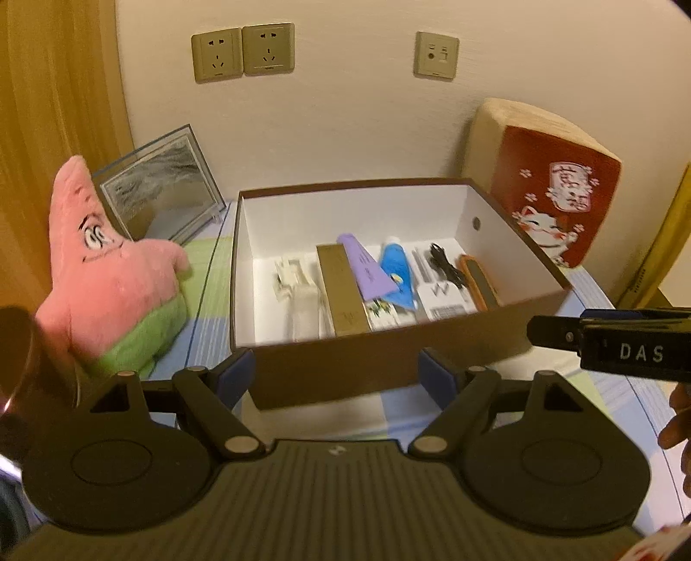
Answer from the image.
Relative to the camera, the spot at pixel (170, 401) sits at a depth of 3.3 in.
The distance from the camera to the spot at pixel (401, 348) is 10.2 in.
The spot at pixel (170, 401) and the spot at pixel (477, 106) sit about 26.5 in from each other.
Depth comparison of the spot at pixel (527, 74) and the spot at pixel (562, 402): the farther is the spot at pixel (527, 74).
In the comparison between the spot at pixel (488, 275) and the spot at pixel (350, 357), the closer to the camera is the spot at pixel (350, 357).
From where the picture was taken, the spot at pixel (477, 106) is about 21.0 in away.
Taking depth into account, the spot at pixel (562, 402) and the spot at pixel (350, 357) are 7.5 in apart.
